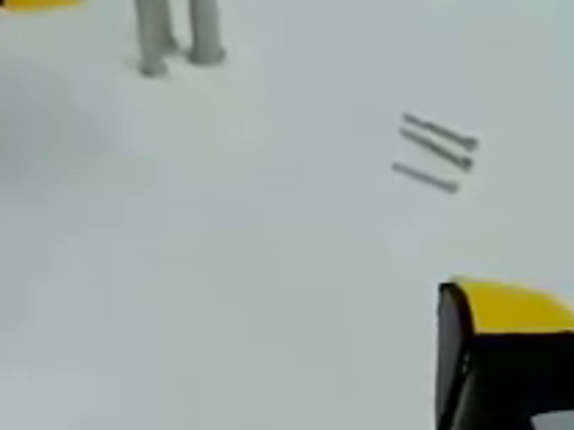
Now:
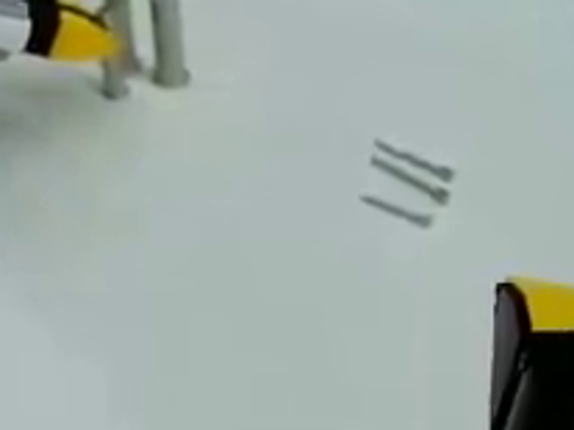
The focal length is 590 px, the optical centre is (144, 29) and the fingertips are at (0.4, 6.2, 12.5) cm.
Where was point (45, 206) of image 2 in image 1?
[82, 178]
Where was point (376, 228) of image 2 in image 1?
[404, 197]
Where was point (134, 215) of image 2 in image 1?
[170, 184]
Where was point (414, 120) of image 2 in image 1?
[434, 96]
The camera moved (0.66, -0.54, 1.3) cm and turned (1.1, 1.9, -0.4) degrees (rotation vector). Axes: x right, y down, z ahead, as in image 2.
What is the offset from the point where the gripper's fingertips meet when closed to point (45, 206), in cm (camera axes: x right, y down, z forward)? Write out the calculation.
In image 1: (82, 178)
Lens distortion: too large to triangulate
Depth ≈ 30.0 cm
Right of the camera ≈ -5.2 cm
Down from the camera ≈ 9.4 cm
From the fingertips = (right, down, depth) − fingertips = (-5.2, 9.4, 30.0) − (0.4, 6.2, 12.5) = (-5.6, 3.2, 17.5) cm
Between the fingers? no
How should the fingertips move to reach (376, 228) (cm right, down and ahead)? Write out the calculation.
In image 1: (404, 197)
Lens distortion: too large to triangulate
Depth ≈ 25.8 cm
Right of the camera ≈ 11.2 cm
Down from the camera ≈ 9.7 cm
From the fingertips = (right, down, depth) − fingertips = (11.2, 9.7, 25.8) − (0.4, 6.2, 12.5) = (10.8, 3.5, 13.3) cm
Between the fingers? no
